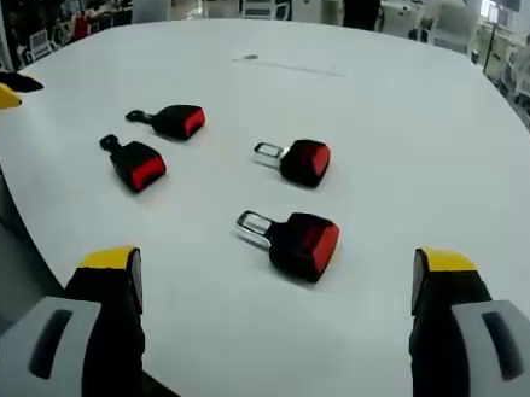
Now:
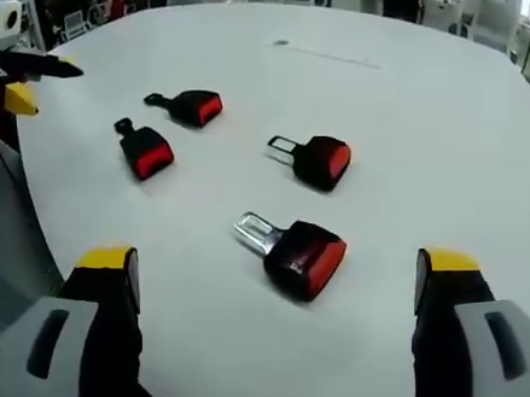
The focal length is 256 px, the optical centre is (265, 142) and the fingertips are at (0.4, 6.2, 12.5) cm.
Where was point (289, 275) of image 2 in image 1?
[295, 261]
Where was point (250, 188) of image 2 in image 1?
[242, 190]
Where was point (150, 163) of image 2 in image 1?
[144, 175]
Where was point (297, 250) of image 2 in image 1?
[299, 238]
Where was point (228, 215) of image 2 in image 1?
[227, 216]
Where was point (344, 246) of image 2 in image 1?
[338, 231]
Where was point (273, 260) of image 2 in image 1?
[277, 250]
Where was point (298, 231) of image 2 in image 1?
[296, 221]
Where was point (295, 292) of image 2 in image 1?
[301, 275]
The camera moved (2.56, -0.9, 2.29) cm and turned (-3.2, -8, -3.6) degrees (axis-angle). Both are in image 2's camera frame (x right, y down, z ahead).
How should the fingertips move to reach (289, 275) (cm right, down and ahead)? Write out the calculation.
Match in image 1: (295, 261)
Lens distortion: noticeable, but triangulation still works here
With the camera's turn undone = (295, 261) rotated by (3.2, 8, 3.6) degrees = (324, 249)
Disparity in x = 324 - 289 = 35 px
Pixels from centre = 324 - 265 = 59 px
Depth = (focal length × move right - pixels from centre × move ahead) / disparity = (256 × 2.56 - 59 × 2.29) / 35 = (655.36 - 135.11) / 35 = 520.25 / 35 = 14.9 cm
Right of the camera ≈ 1.6 cm
Down from the camera ≈ 8.6 cm
From the fingertips = (right, down, depth) - fingertips = (1.6, 8.6, 14.9) - (0.4, 6.2, 12.5) = (1.2, 2.4, 2.4) cm
Between the fingers? no
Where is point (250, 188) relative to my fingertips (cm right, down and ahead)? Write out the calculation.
Match in image 1: (242, 190)
Lens distortion: small
With the camera's turn undone = (242, 190) rotated by (3.2, 8, 3.6) degrees = (275, 175)
Disparity in x = 275 - 250 = 25 px
Pixels from centre = 275 - 265 = 10 px
Depth = (focal length × move right - pixels from centre × move ahead) / disparity = (256 × 2.56 - 10 × 2.29) / 25 = (655.36 - 22.9) / 25 = 632.46 / 25 = 25.3 cm
Right of the camera ≈ -1.5 cm
Down from the camera ≈ 4.7 cm
From the fingertips = (right, down, depth) - fingertips = (-1.5, 4.7, 25.3) - (0.4, 6.2, 12.5) = (-1.9, -1.5, 12.8) cm
Between the fingers? no
